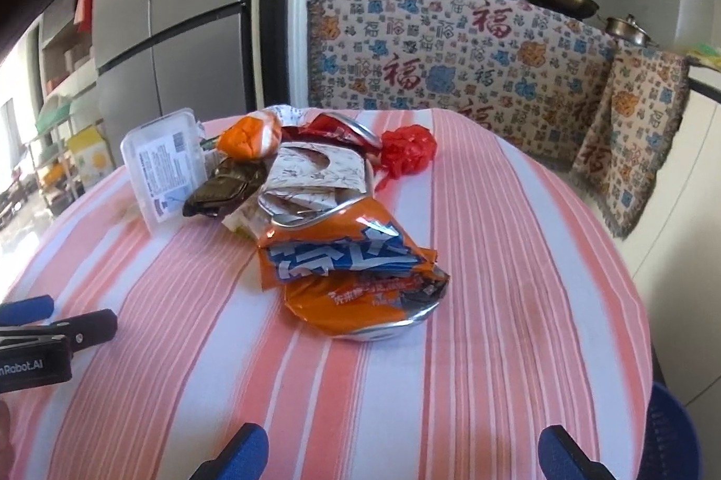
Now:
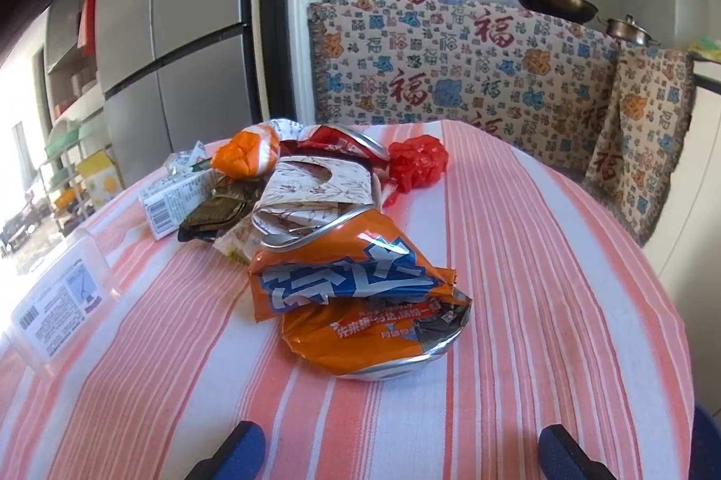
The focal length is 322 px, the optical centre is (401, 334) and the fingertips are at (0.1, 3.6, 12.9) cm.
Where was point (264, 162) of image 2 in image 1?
[266, 146]
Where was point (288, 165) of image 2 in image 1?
[289, 150]
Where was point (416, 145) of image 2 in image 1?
[407, 135]
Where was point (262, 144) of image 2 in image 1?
[265, 129]
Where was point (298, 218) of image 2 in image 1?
[300, 200]
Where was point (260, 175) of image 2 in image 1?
[261, 158]
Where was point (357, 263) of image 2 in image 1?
[354, 242]
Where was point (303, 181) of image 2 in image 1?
[303, 166]
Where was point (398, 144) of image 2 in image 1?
[390, 133]
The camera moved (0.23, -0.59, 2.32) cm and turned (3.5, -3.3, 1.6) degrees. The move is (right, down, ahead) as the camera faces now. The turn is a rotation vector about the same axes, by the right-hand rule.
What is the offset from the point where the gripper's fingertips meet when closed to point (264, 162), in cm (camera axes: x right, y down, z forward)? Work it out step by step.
In image 1: (266, 146)
Lens distortion: too large to triangulate
Estimated depth ≈ 19.1 cm
Right of the camera ≈ -9.8 cm
Down from the camera ≈ -12.2 cm
From the fingertips = (right, down, depth) - fingertips = (-9.8, -12.2, 19.1) - (0.1, 3.6, 12.9) = (-9.9, -15.8, 6.2) cm
Would closing now pinch that exact spot? no
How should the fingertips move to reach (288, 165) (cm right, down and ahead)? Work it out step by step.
In image 1: (289, 150)
Lens distortion: too large to triangulate
Estimated depth ≈ 18.3 cm
Right of the camera ≈ -7.5 cm
Down from the camera ≈ -11.2 cm
From the fingertips = (right, down, depth) - fingertips = (-7.5, -11.2, 18.3) - (0.1, 3.6, 12.9) = (-7.6, -14.8, 5.4) cm
Would closing now pinch that exact spot? no
